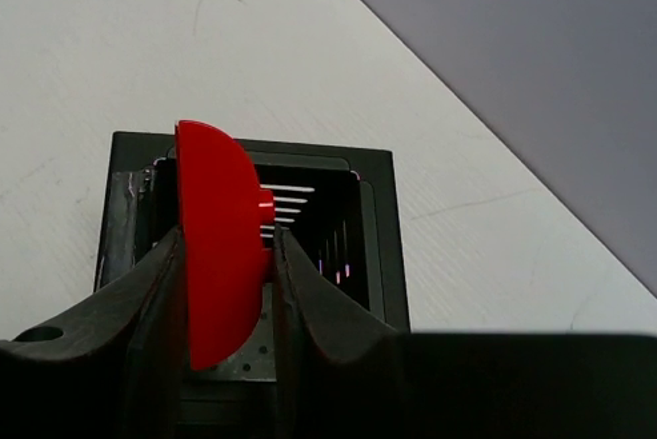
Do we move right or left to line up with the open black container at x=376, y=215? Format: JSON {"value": "right"}
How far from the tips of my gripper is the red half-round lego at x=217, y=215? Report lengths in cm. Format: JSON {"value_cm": 1.7}
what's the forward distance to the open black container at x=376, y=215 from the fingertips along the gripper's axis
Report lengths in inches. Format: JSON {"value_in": 1.2}
